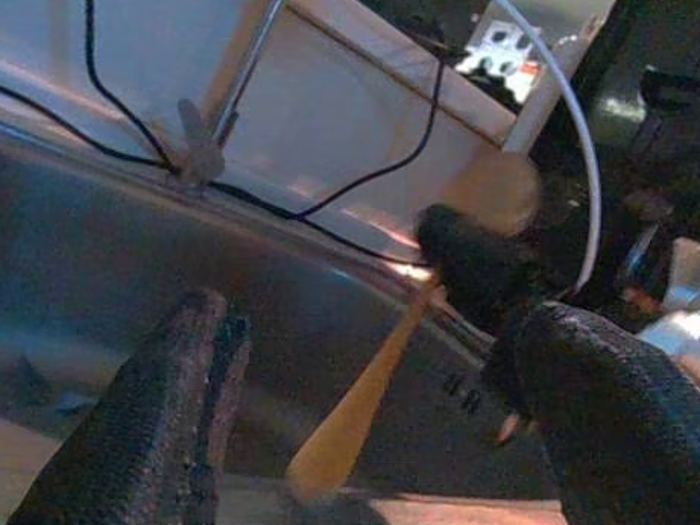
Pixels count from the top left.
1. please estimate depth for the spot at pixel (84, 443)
In this image, the depth of the spot at pixel (84, 443) is roughly 63 mm.
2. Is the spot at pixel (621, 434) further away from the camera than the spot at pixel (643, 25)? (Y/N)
N
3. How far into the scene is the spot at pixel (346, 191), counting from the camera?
Seen from the camera, the spot at pixel (346, 191) lies at a depth of 682 mm.
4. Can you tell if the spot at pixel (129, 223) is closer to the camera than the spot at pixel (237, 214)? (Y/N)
Y
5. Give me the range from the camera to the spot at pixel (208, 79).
The camera sees the spot at pixel (208, 79) at a depth of 564 mm.
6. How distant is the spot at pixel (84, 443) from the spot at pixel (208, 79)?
A straight line from the spot at pixel (208, 79) to the spot at pixel (84, 443) would be 545 mm long.
